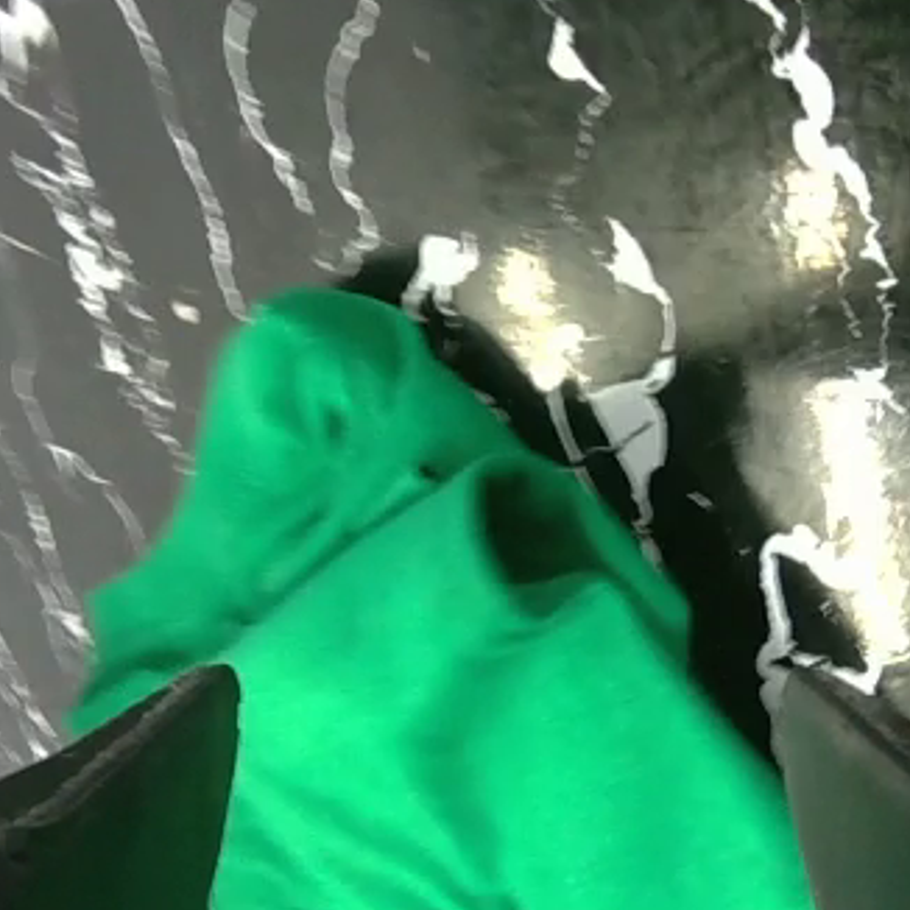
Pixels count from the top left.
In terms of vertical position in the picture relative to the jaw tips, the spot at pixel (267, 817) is further down.
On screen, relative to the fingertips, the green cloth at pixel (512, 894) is lower.
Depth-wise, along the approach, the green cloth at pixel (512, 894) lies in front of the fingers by 1.7 cm.
